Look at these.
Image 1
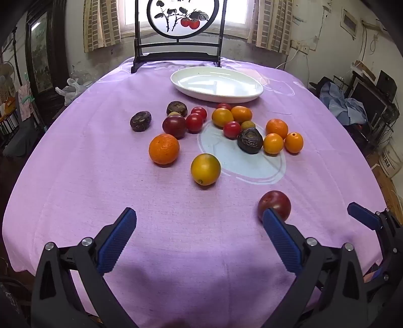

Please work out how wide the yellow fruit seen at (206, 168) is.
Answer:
37 millimeters.
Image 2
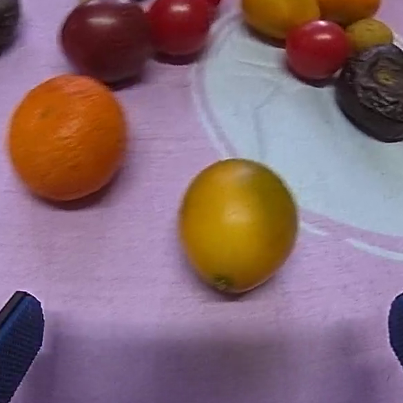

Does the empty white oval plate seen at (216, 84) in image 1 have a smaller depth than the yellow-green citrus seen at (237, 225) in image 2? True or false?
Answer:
False.
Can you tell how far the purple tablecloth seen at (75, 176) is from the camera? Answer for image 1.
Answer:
188 millimeters.
